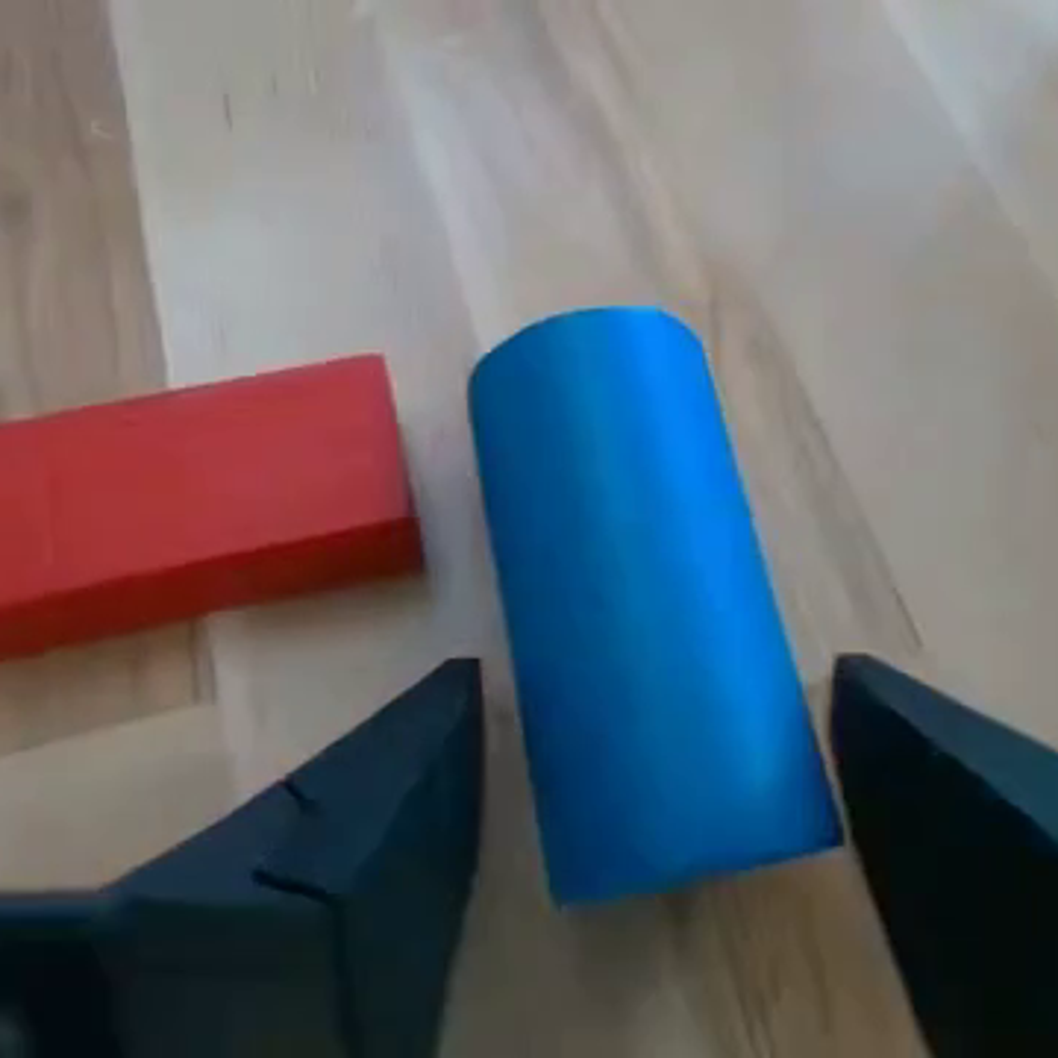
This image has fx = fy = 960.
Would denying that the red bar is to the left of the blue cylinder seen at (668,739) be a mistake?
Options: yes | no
yes
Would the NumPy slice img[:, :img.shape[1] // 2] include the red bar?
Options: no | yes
yes
